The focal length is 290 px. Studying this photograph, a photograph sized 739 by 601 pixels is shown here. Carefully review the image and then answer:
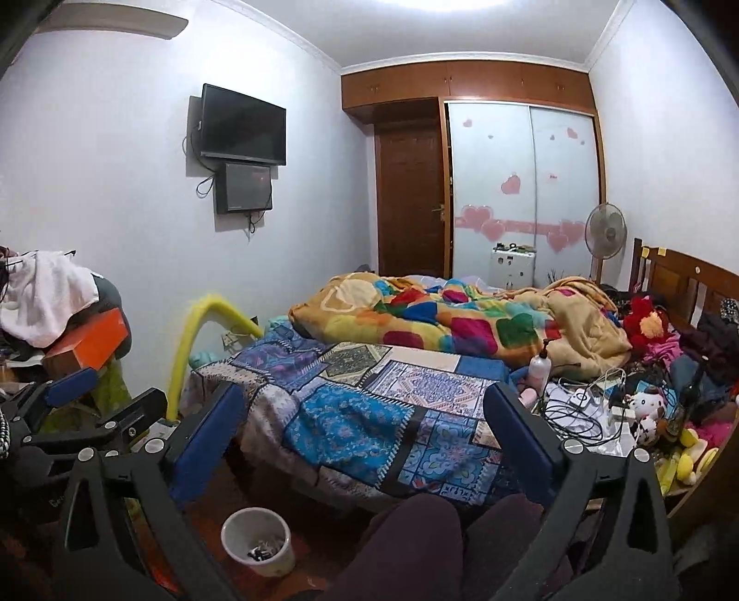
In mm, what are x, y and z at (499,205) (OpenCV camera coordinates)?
(1220, -883, 2199)

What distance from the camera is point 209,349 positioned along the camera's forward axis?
1.429m

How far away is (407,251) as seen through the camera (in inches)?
129.25

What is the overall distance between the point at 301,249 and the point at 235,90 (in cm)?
131.7

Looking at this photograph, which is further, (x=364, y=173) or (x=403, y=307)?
(x=364, y=173)

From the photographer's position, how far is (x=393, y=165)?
9.937ft

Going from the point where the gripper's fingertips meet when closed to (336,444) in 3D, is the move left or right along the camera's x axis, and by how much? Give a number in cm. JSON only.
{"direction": "left", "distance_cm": 5.6}

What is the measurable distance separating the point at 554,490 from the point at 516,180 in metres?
2.655

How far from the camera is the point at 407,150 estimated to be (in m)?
2.896

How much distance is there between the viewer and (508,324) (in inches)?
34.46

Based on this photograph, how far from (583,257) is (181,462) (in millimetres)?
2877

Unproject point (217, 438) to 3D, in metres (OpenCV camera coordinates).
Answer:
(-0.063, 0.058, 0.104)

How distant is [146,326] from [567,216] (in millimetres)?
3112

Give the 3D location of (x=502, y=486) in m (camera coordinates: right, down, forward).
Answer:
(0.286, 0.366, 0.442)

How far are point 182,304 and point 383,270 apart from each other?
257.3 centimetres

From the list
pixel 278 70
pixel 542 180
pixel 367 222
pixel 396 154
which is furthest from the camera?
pixel 367 222

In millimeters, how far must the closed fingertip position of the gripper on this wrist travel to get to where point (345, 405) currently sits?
558

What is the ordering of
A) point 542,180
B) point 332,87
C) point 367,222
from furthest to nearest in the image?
1. point 367,222
2. point 332,87
3. point 542,180

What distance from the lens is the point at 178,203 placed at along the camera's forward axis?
44.75 inches

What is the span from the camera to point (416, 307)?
1079 millimetres

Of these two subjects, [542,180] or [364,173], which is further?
[364,173]

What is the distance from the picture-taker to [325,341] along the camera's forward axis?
1076mm

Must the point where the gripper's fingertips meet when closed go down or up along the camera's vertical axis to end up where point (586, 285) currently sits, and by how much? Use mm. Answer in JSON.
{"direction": "up", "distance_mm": 130}

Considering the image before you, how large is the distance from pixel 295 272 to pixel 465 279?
1256 mm

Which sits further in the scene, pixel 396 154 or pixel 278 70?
pixel 396 154

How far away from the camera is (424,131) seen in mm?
2725

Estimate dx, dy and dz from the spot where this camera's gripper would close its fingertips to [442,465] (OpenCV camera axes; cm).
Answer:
(16.7, 29.4, 37.9)
